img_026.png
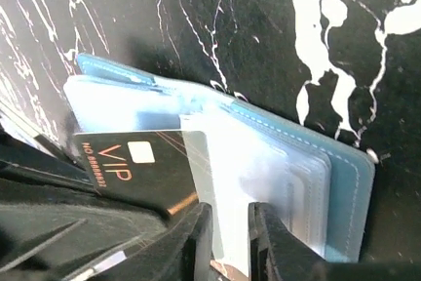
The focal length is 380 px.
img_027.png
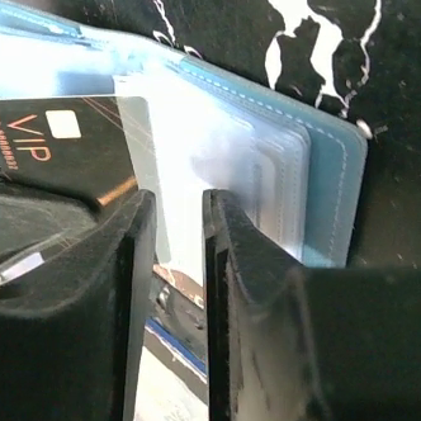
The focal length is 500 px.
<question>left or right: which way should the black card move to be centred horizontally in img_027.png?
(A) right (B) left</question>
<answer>(A) right</answer>
